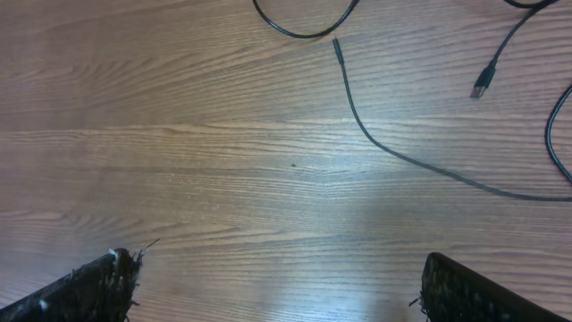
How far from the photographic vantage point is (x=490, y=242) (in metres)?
0.357

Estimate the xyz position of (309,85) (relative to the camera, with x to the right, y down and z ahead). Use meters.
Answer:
(0.039, -0.109, 0.428)

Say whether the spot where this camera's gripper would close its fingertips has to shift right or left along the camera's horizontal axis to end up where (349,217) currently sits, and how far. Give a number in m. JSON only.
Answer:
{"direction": "right", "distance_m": 0.093}

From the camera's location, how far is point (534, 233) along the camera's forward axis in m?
0.345

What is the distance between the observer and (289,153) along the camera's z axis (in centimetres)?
43.3

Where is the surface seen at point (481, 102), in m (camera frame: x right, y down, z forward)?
(0.251, -0.072, 0.365)

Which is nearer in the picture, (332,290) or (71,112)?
(332,290)

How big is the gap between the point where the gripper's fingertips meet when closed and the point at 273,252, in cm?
35.6

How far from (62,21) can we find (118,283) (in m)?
0.703

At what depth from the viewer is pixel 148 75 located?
0.509m

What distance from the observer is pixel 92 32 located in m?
0.549

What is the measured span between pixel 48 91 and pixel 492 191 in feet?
2.572

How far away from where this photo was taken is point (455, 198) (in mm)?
370

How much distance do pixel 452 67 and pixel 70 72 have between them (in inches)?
26.23

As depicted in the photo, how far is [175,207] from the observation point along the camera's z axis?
485 mm

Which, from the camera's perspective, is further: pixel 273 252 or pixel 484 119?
pixel 273 252

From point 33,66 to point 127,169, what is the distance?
1.060ft

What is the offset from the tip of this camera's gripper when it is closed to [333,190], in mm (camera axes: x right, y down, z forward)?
(72, 9, 318)

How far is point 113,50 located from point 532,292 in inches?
29.00

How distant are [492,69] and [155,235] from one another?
0.557 meters

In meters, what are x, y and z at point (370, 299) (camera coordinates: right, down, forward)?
(0.119, 0.191, 0.395)

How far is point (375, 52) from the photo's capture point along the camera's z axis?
0.403 m

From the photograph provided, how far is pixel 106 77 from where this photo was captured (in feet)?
1.756

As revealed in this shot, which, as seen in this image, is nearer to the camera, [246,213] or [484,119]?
[484,119]

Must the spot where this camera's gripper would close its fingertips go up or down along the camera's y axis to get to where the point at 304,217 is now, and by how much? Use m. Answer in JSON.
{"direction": "down", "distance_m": 0.050}

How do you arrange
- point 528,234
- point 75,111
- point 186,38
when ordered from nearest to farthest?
point 528,234 → point 186,38 → point 75,111

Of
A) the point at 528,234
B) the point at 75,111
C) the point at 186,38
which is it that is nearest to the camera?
the point at 528,234
